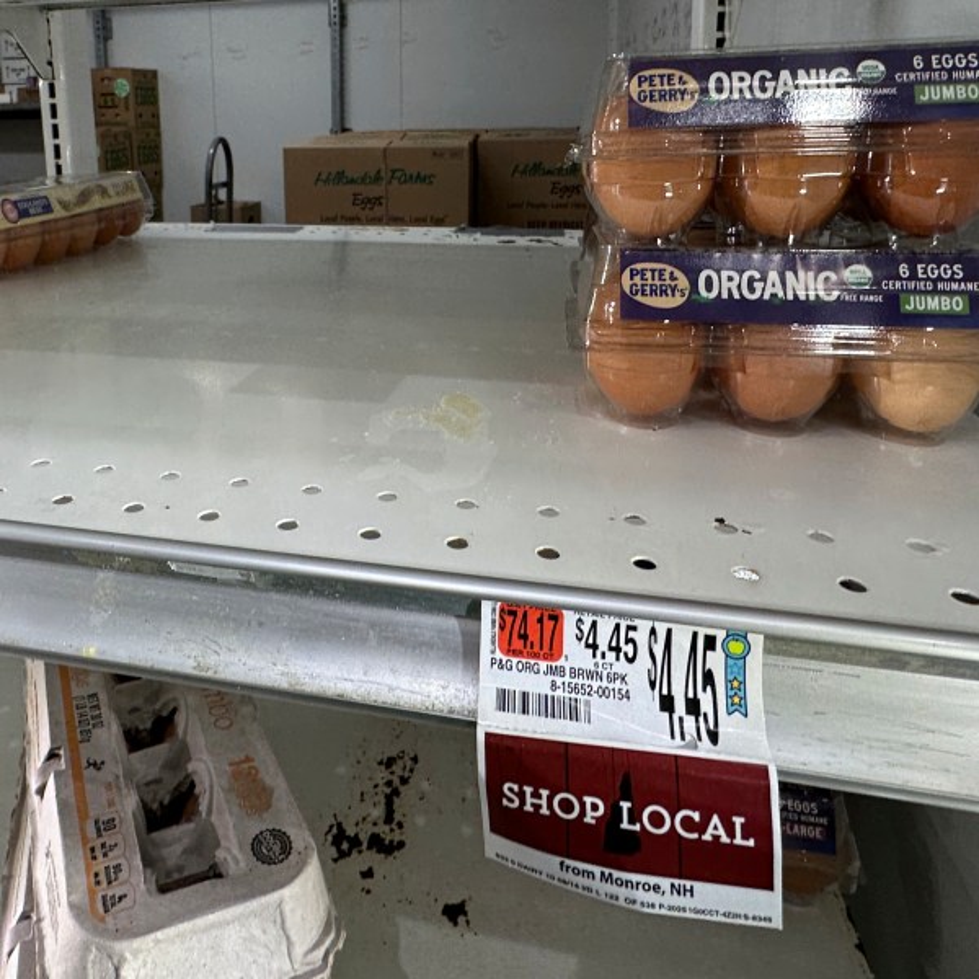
(1) open gripper how much for the jumbo brown egg at 640,359?
A: 2.2 cm
B: 4.2 cm
Solution: B
(2) open gripper how much for the brown egg at 648,173?
A: 4.9 cm
B: 2.5 cm
Solution: A
(3) open gripper how much for the price tag at 629,762?
A: 22.6 cm
B: 10.5 cm
Solution: B
